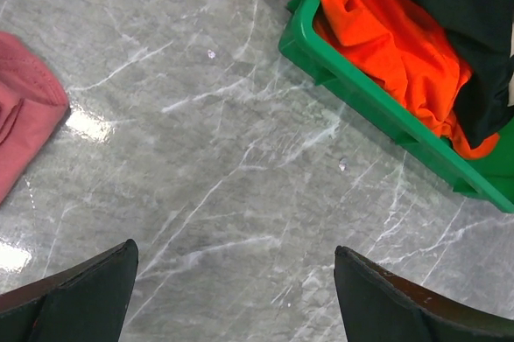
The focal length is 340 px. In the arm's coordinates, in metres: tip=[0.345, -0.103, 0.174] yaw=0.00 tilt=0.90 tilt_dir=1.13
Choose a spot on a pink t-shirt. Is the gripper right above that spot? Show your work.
Pink t-shirt: at (4, 113)
Going straight down, the gripper lands at: (154, 215)
Offset right in the picture ≈ -0.098 m
Offset up in the picture ≈ 0.071 m
Picture right, in the arm's axes = (cos(yaw), sin(yaw)) = (cos(0.00), sin(0.00)) = (1.000, 0.000)
Picture up, in the arm's axes = (-sin(yaw), cos(yaw)) = (0.000, 1.000)
Move = offset right * picture right + offset up * picture up = -0.098 * (1.000, 0.000) + 0.071 * (0.000, 1.000) = (-0.098, 0.071) m
Target = tip + move = (0.345, -0.103) + (-0.098, 0.071) = (0.247, -0.032) m
Distance to move = sqrt((-0.098)^2 + 0.071^2) = 0.121 m
Lined up (within 0.02 m)? 0.121 >= 0.02, so no
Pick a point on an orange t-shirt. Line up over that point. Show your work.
Orange t-shirt: at (390, 52)
Going straight down, the gripper lands at: (154, 215)
Offset right in the picture ≈ 0.190 m
Offset up in the picture ≈ 0.144 m
Picture right, in the arm's axes = (cos(yaw), sin(yaw)) = (cos(0.00), sin(0.00)) = (1.000, 0.000)
Picture up, in the arm's axes = (-sin(yaw), cos(yaw)) = (0.000, 1.000)
Move = offset right * picture right + offset up * picture up = 0.190 * (1.000, 0.000) + 0.144 * (0.000, 1.000) = (0.190, 0.144) m
Target = tip + move = (0.345, -0.103) + (0.190, 0.144) = (0.535, 0.041) m
Distance to move = sqrt(0.190^2 + 0.144^2) = 0.238 m
Lined up before the move (within 0.02 m)? 0.238 >= 0.02, so no
